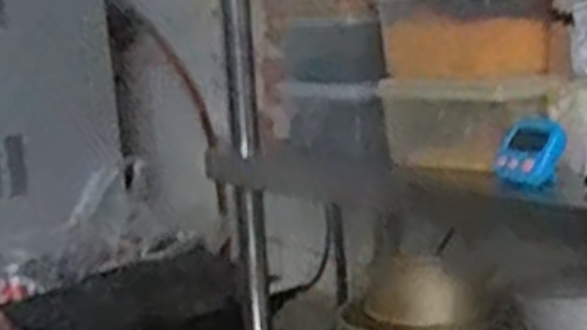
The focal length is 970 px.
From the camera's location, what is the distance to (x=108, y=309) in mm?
1467

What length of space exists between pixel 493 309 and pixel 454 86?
0.368 metres

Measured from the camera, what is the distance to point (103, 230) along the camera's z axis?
1.683 metres

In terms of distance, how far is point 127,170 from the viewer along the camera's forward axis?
171.8cm

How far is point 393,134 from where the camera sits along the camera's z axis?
0.974 metres

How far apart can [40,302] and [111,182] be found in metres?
0.258

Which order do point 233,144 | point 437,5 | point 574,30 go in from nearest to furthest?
point 574,30 → point 437,5 → point 233,144

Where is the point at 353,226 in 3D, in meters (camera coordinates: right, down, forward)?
(0.087, 0.089, 1.389)

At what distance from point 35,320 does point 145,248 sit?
0.216m

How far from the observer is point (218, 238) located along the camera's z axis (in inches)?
62.75

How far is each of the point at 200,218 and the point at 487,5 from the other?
0.797 m

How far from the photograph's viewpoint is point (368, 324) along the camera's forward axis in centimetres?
115.4

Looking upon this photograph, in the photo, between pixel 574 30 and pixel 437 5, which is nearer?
pixel 574 30

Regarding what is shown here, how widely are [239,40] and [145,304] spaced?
0.575 metres

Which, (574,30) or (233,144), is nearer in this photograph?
(574,30)

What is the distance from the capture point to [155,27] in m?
1.840

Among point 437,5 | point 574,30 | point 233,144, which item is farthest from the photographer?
point 233,144

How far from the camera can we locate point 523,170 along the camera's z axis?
828 mm

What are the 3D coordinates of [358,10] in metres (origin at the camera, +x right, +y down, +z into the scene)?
(0.073, -0.171, 1.086)

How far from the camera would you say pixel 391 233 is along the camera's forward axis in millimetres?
1299

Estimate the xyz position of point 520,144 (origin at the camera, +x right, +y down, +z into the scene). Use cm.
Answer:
(20.2, -1.9, 85.2)

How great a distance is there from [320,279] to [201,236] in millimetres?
275
